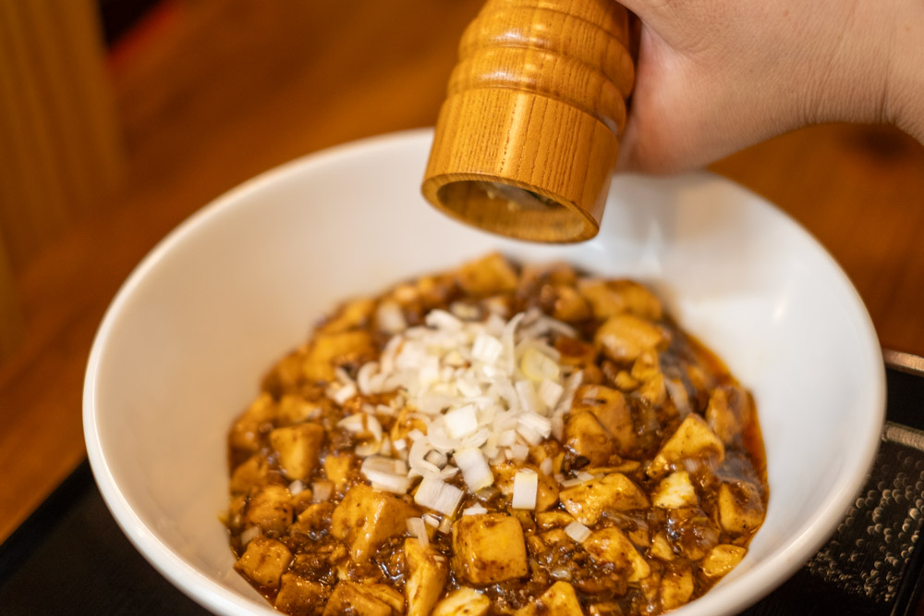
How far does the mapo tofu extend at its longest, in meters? Lengthwise, the mapo tofu comes in at around 0.139 meters.
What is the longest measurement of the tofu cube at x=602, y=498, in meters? The length of the tofu cube at x=602, y=498 is about 0.020 meters.
